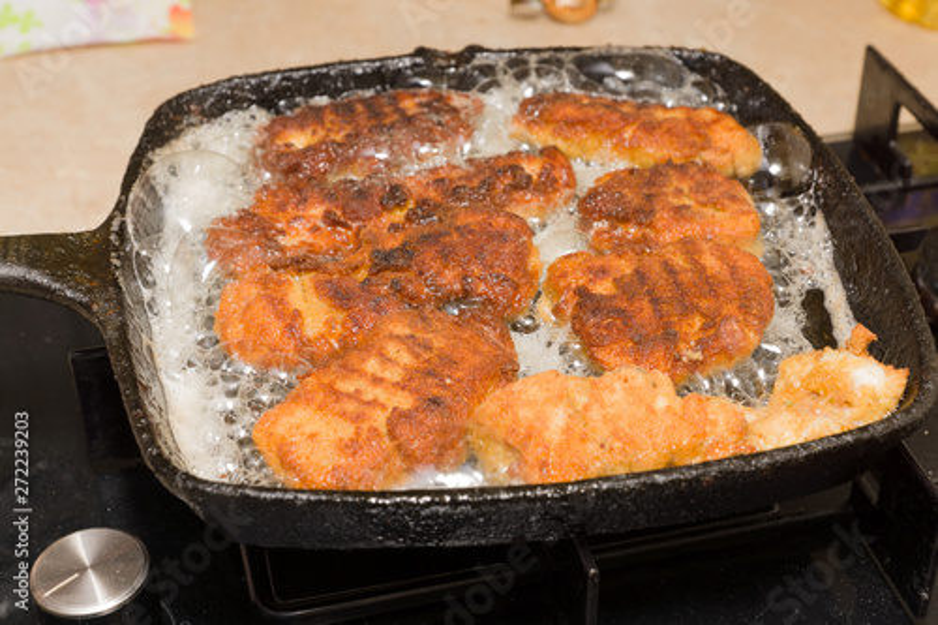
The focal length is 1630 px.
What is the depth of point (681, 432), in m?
0.54
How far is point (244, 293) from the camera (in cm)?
59.2
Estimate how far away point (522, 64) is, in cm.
70.9
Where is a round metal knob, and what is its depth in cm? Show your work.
Location: (89, 573)
Endpoints: (32, 592), (147, 554)
Size in the image = sqrt((147 - 32)**2 + (592 - 554)**2) = 121 px
True size ~ 4.1 cm
Distance = focal length * true size / size in the image = 1630 * 4.1 / 121 = 55.2 cm
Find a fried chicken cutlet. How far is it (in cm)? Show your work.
Location: (672, 423)
Endpoints: (469, 442), (905, 385)
Size in the image = sqrt((905 - 469)**2 + (442 - 385)**2) = 440 px
True size ~ 14.9 cm
Distance = focal length * true size / size in the image = 1630 * 14.9 / 440 = 55.2 cm
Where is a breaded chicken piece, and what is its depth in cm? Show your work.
Location: (379, 205)
Endpoints: (207, 246), (571, 171)
Size in the image = sqrt((571 - 207)**2 + (246 - 171)**2) = 372 px
True size ~ 14.5 cm
Distance = focal length * true size / size in the image = 1630 * 14.5 / 372 = 63.5 cm
